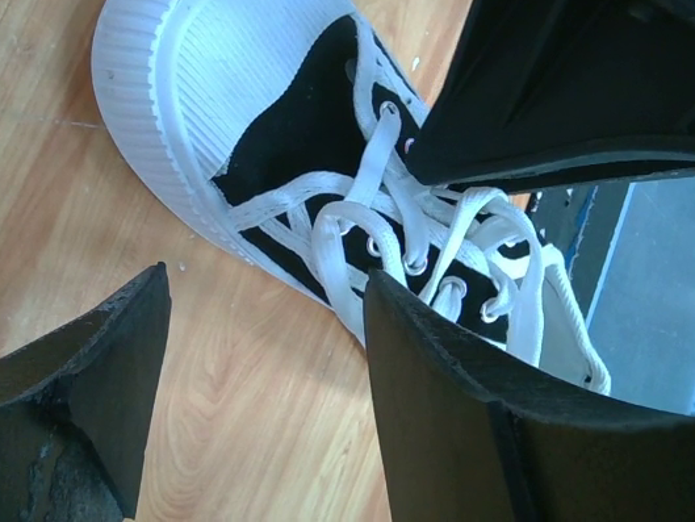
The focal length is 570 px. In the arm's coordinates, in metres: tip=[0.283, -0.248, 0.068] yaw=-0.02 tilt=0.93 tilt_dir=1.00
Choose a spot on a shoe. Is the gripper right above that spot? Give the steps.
Shoe: at (263, 108)
Going straight down, the gripper lands at: (164, 241)
Offset right in the picture ~ 0.013 m
Offset up in the picture ~ 0.044 m
Picture right, in the arm's axes = (cos(yaw), sin(yaw)) = (cos(-0.02), sin(-0.02)) = (1.000, -0.020)
Picture up, in the arm's axes = (-sin(yaw), cos(yaw)) = (0.020, 1.000)
Move = offset right * picture right + offset up * picture up = 0.013 * (1.000, -0.020) + 0.044 * (0.020, 1.000) = (0.014, 0.044) m
New position = tip + move = (0.283, -0.248) + (0.014, 0.044) = (0.297, -0.204) m
Length of the move = sqrt(0.014**2 + 0.044**2) = 0.046 m
Lined up (within 0.02 m)? 0.046 >= 0.02, so no
